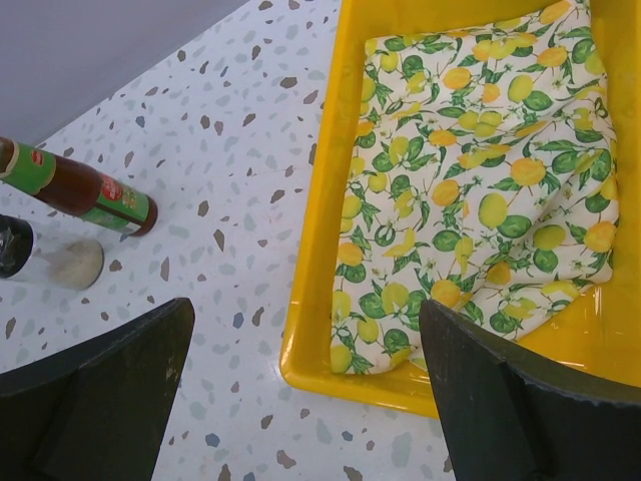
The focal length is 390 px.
(1) Figure out the distance from the fingertips to the yellow tray seen at x=593, y=336.
Solution: 25.8 cm.
(2) Can you see if the slim bottle seen at x=70, y=185 is left of the fingertips? Answer yes or no.
Solution: Yes.
(3) how far the black lid seen at x=16, y=234 from gripper fingers
Solution: 37.3 cm.
(4) How far forward until the jaws are level with the slim bottle seen at x=70, y=185?
Solution: 19.9 cm.
